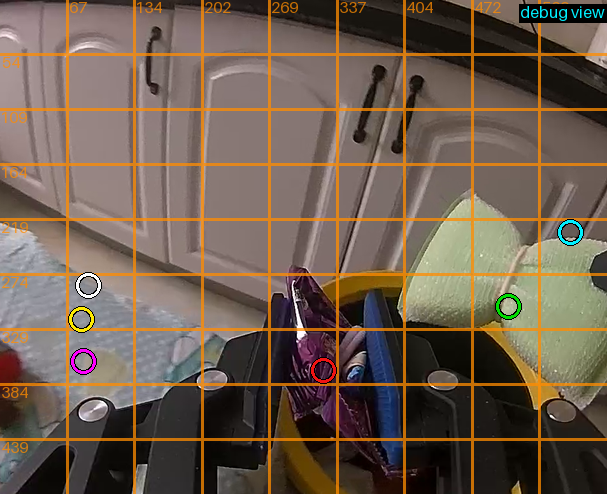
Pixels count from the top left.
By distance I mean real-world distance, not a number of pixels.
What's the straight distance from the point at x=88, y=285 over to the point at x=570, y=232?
69.7 cm
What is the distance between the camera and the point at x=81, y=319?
23.4 cm
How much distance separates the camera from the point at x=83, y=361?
21.2 cm
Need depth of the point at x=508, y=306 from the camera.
18.0 cm
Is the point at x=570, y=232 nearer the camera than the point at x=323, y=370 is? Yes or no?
No
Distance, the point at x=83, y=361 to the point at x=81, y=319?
3.4 cm
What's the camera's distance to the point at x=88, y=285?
26.1 cm
